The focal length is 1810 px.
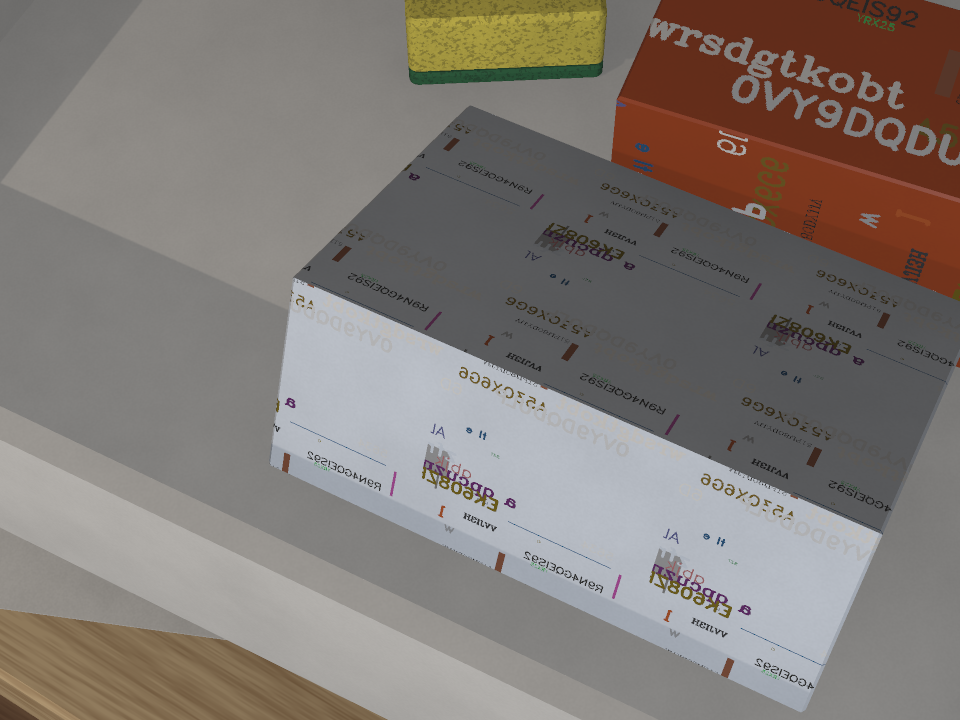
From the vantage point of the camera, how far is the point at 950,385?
0.554 m

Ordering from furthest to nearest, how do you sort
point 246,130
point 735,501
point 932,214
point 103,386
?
point 246,130 → point 103,386 → point 932,214 → point 735,501

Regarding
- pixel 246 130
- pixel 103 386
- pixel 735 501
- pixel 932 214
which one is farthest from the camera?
pixel 246 130

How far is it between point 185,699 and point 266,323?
0.401 feet

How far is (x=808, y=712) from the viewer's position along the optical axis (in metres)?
0.502

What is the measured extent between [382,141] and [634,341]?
173mm

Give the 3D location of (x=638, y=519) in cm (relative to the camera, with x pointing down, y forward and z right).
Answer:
(4.0, 45.0, 3.9)

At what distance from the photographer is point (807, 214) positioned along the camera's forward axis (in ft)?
1.707

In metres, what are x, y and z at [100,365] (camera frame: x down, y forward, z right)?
(0.002, 0.560, -0.117)

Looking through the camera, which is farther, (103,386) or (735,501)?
(103,386)

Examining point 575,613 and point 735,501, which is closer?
point 735,501

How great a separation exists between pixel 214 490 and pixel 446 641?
4.97 inches

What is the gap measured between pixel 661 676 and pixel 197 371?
0.556 feet

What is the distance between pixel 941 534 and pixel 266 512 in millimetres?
198

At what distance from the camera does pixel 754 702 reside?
1.654ft

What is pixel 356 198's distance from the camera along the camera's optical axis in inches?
23.23

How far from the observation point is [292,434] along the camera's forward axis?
487 millimetres

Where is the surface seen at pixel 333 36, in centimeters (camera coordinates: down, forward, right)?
(-11.1, 62.4, -5.0)

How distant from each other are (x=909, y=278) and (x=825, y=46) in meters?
0.072

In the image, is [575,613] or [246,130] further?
[246,130]

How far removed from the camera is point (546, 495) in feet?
1.505

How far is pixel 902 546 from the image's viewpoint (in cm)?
52.7

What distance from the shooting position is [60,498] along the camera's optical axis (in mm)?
483
